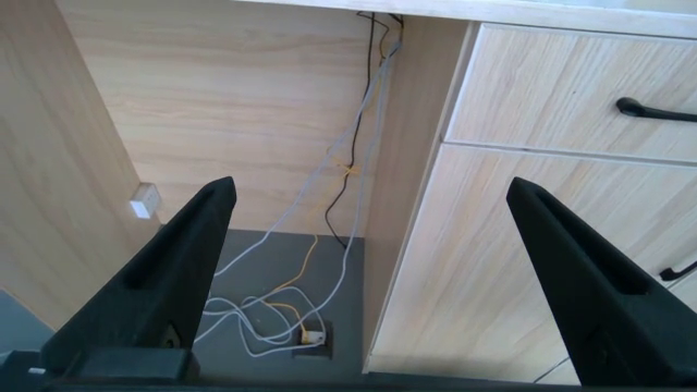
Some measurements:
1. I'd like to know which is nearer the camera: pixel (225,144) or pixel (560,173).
pixel (560,173)
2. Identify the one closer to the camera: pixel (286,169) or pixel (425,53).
pixel (425,53)
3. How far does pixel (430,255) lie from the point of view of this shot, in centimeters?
53.5
